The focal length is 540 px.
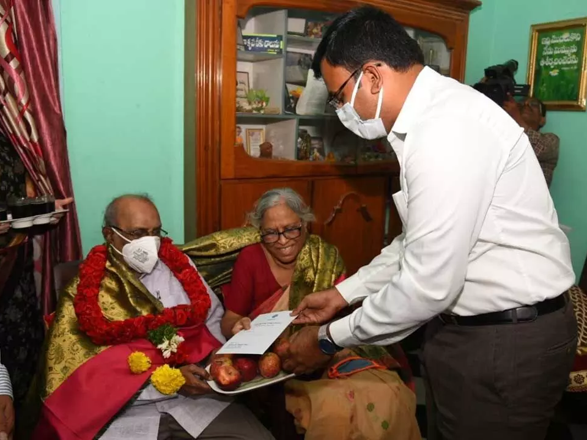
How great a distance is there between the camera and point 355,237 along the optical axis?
310 cm

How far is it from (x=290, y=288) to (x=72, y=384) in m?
0.84

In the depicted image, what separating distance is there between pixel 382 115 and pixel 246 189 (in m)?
1.47

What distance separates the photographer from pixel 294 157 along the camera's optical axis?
2.89 m

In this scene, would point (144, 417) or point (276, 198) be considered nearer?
point (144, 417)

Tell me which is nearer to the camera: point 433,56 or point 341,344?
point 341,344

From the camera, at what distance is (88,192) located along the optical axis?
2624 mm

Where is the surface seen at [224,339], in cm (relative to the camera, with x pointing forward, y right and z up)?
(210, -27, -47)

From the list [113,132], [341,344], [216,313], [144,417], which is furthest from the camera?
[113,132]

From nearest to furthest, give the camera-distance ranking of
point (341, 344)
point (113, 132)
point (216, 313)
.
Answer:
point (341, 344) → point (216, 313) → point (113, 132)

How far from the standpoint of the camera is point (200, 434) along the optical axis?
5.76ft

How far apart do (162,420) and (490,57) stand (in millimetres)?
2966

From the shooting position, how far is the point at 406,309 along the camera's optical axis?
1.15 meters

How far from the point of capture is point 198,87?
8.22ft

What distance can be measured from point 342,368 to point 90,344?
0.88 m

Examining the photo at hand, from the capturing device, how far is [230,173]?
261 cm

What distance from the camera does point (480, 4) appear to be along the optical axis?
3248 mm

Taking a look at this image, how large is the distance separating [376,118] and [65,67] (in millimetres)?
1726

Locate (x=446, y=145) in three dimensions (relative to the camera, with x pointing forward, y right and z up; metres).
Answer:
(1.05, 0.30, 0.15)

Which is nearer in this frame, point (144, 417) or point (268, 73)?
point (144, 417)

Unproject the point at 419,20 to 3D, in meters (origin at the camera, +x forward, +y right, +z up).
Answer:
(2.98, 0.71, 1.13)

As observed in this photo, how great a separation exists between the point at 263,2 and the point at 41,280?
1.63 meters

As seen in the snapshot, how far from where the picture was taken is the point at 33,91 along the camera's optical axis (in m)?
2.23
